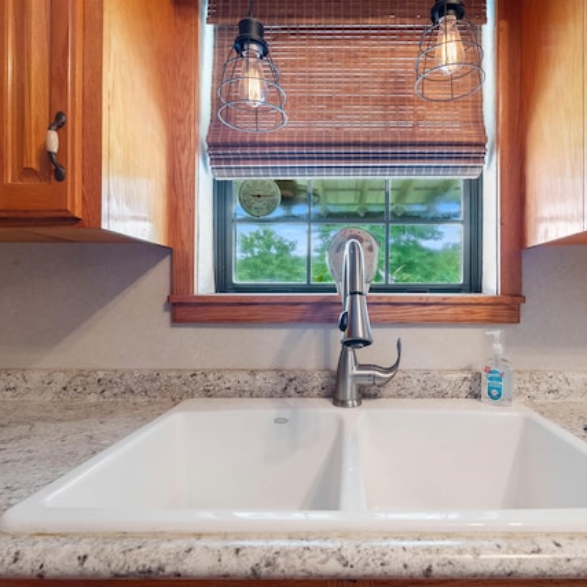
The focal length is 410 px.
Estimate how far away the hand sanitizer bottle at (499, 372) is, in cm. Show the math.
Edges: (497, 329), (496, 404)
Real size: about 18.3 cm
Apparent size = sqrt((497 - 496)^2 + (404 - 329)^2) = 75 px
Distance from the camera = focal length * real size / apparent size = 410 * 18.3 / 75 = 100.0 cm
